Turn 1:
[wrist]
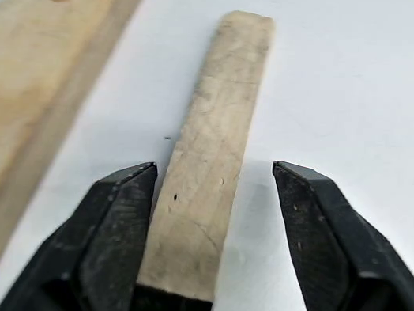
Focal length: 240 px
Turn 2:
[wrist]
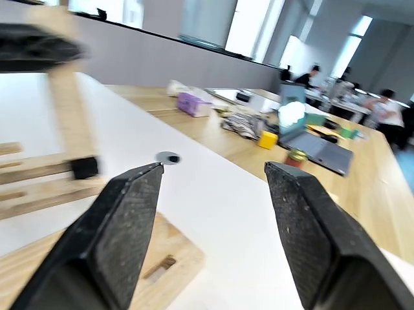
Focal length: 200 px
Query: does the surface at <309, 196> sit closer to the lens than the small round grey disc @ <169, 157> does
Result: yes
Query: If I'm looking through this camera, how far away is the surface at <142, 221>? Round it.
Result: around 8 centimeters
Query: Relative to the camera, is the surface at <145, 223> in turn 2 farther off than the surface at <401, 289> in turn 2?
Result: yes
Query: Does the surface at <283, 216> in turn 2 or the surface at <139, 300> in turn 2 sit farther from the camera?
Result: the surface at <139, 300> in turn 2
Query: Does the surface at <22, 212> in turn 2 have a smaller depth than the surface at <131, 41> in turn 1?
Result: no
